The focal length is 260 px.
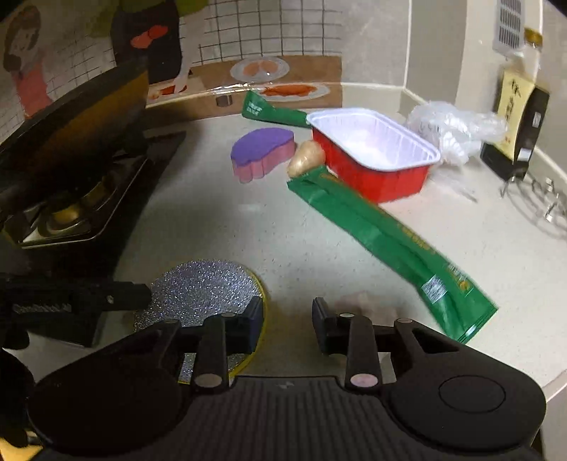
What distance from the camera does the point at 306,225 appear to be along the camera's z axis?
269 millimetres

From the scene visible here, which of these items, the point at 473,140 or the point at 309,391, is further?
the point at 473,140

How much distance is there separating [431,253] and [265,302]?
15.1 centimetres

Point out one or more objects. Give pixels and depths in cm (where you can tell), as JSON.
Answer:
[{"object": "purple-topped pink sponge", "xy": [262, 141], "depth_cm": 33.7}, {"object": "wire rack", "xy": [545, 205]}, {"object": "long green wrapper", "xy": [389, 240], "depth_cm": 22.6}, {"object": "dark pan", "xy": [71, 116]}, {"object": "red tray", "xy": [375, 177], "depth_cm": 25.3}, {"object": "bottle", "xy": [513, 106]}]

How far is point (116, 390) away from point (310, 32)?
1.873ft

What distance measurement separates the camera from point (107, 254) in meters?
0.247

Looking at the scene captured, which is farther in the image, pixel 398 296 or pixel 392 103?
pixel 392 103

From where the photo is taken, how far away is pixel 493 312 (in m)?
0.170

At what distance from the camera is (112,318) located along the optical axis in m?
0.199

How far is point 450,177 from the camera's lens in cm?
32.4

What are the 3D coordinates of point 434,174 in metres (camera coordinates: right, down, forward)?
(0.212, -0.095, 0.329)

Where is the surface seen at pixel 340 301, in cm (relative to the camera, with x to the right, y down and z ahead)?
(4.3, 5.0, 20.8)

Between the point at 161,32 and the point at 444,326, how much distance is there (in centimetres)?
64.5

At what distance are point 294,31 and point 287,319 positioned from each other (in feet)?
1.662

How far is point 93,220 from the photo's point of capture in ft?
0.900

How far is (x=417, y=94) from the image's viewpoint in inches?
17.02

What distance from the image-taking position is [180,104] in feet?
1.579

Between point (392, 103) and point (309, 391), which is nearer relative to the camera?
point (309, 391)
